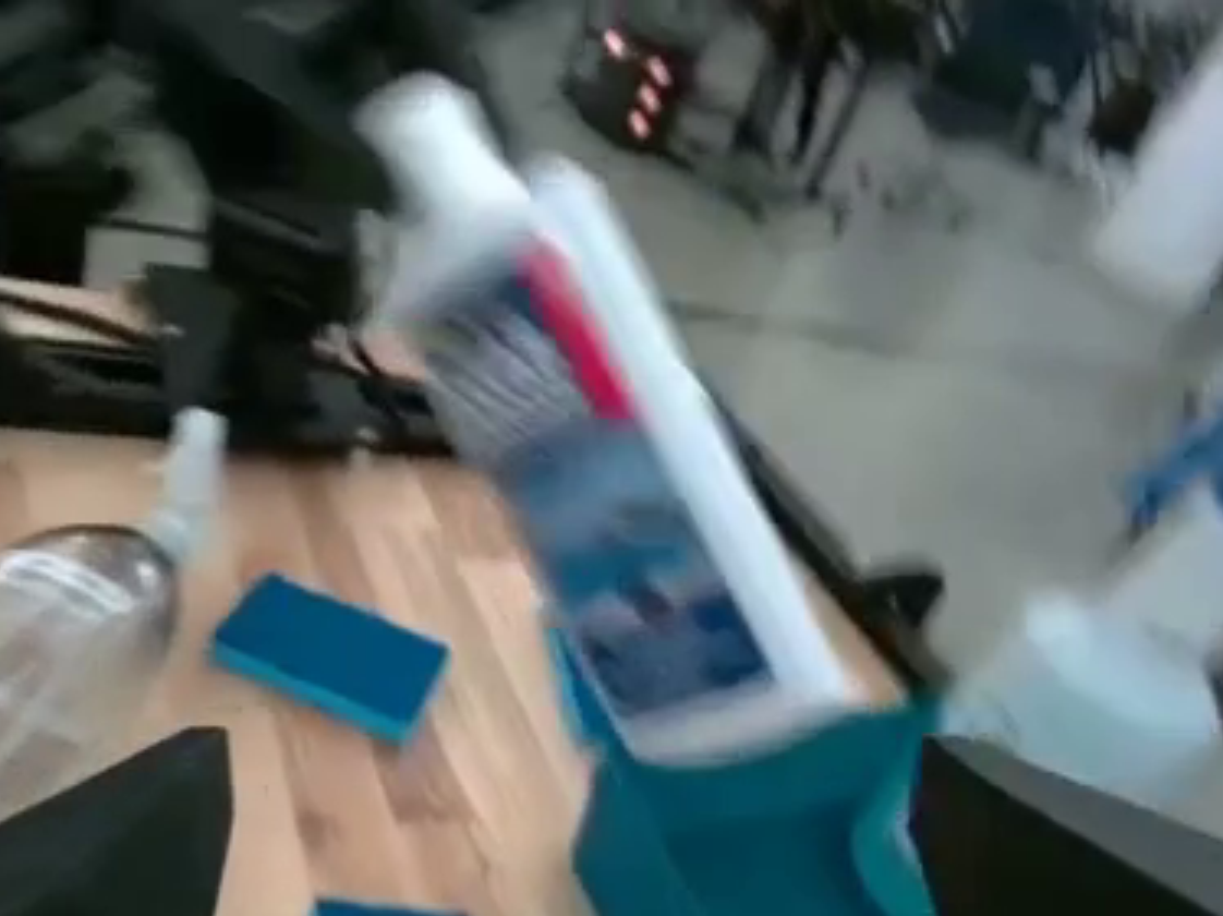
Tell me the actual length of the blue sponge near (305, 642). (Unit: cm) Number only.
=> 10.5
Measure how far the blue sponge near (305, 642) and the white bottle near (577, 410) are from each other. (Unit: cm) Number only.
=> 29.6
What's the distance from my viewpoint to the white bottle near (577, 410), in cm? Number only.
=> 25.7
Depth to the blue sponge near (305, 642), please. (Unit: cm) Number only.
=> 52.3
